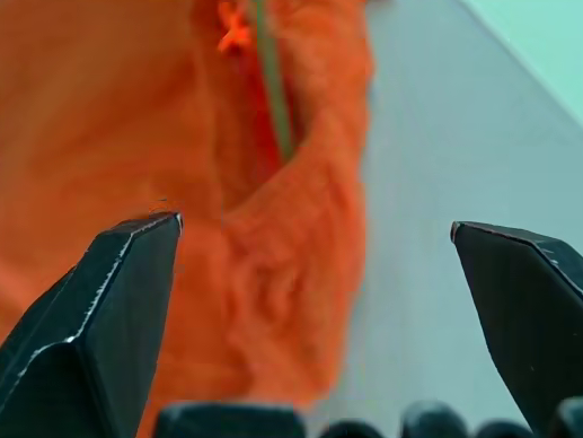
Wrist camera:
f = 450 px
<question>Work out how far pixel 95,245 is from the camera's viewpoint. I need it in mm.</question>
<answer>Approx. 73 mm</answer>
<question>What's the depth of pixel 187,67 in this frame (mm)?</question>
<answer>Approx. 253 mm</answer>
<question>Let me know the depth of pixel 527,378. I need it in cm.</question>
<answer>Approx. 7.6 cm</answer>
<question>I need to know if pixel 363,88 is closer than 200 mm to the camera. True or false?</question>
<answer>False</answer>
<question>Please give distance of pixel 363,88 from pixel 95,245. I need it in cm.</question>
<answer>Approx. 21.7 cm</answer>
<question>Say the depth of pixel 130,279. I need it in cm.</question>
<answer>Approx. 7.1 cm</answer>
